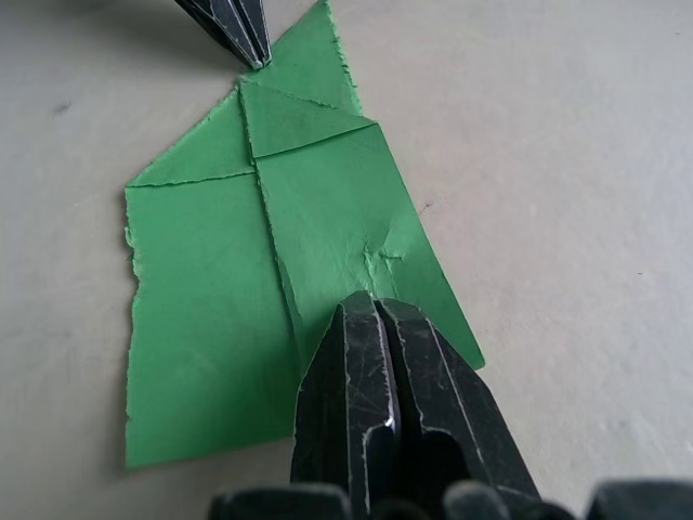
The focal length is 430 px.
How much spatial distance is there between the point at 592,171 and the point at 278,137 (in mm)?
96

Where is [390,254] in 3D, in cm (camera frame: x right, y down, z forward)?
(1.1, -0.1, 11.4)

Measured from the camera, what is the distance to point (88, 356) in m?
0.104

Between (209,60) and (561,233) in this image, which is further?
(209,60)

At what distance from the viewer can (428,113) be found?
5.35 inches

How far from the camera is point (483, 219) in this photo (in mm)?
119

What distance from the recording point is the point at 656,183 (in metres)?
0.123

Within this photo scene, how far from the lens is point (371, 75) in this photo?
143mm

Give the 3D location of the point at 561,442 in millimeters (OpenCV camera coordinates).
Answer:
(48, 42, 94)

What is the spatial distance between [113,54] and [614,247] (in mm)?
176

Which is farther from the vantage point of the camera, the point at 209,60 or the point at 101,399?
the point at 209,60

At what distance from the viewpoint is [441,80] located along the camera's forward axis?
0.142 meters

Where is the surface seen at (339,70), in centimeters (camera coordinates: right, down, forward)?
(-0.3, -6.3, 14.3)

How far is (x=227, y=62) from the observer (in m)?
0.147

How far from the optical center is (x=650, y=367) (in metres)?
0.101

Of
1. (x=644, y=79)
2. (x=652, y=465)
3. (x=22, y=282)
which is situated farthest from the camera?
(x=644, y=79)

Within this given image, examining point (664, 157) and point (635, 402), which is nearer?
point (635, 402)

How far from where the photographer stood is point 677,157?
0.127 meters

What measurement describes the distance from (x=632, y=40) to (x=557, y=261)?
97 millimetres

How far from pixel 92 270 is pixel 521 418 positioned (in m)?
0.116

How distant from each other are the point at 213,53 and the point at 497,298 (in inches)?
4.98

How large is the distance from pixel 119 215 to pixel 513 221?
0.371 ft

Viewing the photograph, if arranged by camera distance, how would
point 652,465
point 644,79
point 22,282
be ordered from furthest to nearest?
point 644,79 > point 22,282 > point 652,465
